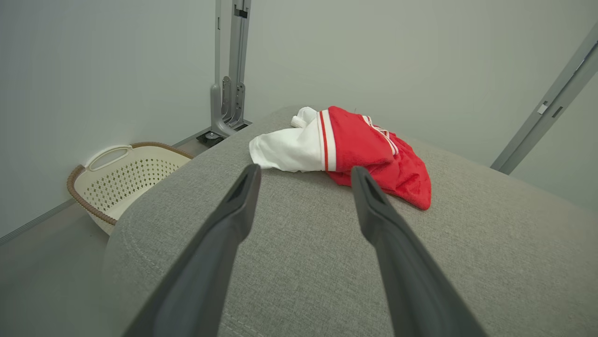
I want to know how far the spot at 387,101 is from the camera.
I'd estimate 691 millimeters.
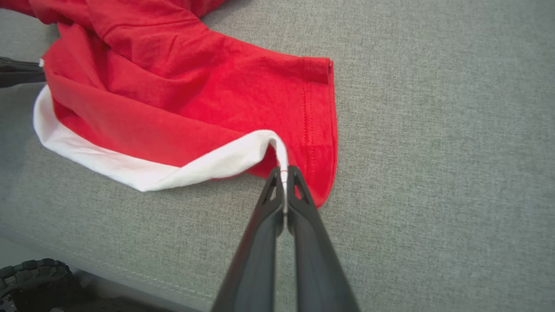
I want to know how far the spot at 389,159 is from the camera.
I'd estimate 130 millimeters.
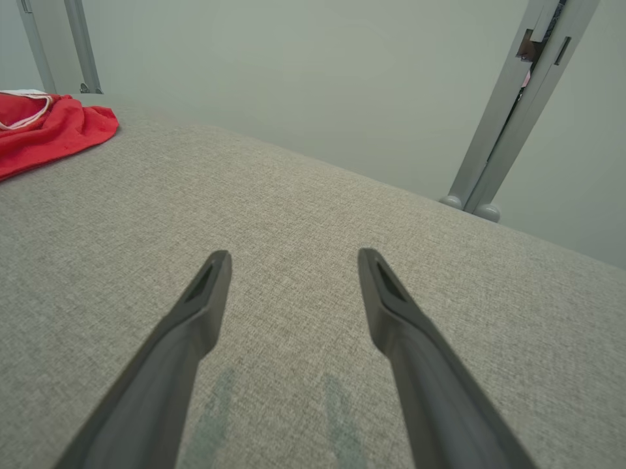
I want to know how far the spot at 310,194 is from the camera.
I'd estimate 247 millimeters.
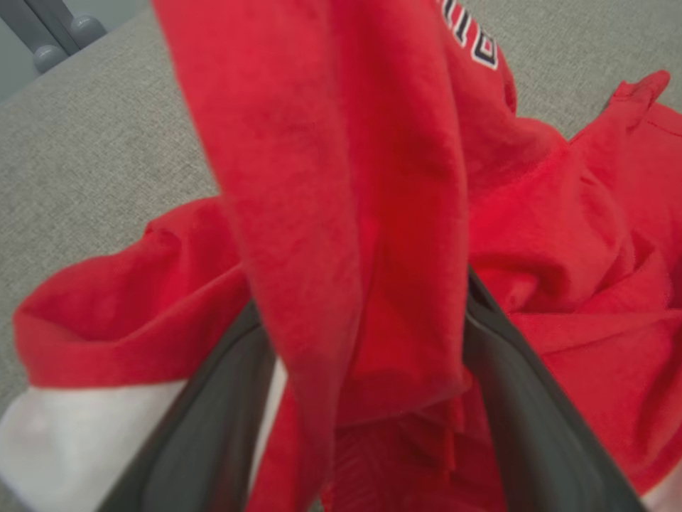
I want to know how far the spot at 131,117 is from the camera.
I'd estimate 177 millimeters.
